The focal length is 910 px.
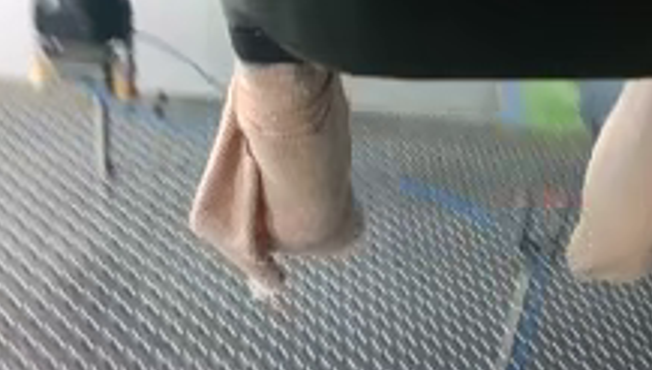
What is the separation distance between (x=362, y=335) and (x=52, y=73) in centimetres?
33.0

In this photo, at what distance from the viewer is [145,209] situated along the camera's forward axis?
0.84 metres

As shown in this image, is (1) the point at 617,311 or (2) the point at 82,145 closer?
(1) the point at 617,311

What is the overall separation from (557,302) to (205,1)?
83.9cm

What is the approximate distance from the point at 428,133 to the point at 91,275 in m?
0.41

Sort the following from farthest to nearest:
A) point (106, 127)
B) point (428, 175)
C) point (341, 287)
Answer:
point (428, 175), point (106, 127), point (341, 287)

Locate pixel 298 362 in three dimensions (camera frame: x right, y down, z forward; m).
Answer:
(-0.020, 0.133, 0.694)

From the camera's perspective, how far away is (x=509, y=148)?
994mm

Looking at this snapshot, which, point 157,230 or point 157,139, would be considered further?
point 157,139

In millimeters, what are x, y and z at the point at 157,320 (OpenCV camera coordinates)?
(-128, 103, 720)

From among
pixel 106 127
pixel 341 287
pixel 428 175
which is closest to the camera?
pixel 341 287

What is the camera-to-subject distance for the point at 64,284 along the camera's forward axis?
74.4 cm

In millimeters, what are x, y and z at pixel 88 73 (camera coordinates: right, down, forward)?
(-194, -92, 775)

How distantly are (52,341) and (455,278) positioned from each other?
0.33 m

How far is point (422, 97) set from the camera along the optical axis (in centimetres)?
109.4

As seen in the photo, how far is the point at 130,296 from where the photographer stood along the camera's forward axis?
739 millimetres

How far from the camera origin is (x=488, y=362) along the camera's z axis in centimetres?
71.1

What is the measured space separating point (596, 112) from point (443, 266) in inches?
15.56

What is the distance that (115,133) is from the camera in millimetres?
934

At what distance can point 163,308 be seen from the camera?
73.2 cm

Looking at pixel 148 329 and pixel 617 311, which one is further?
pixel 617 311

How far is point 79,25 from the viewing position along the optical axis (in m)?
0.73

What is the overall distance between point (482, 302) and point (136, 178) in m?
0.34
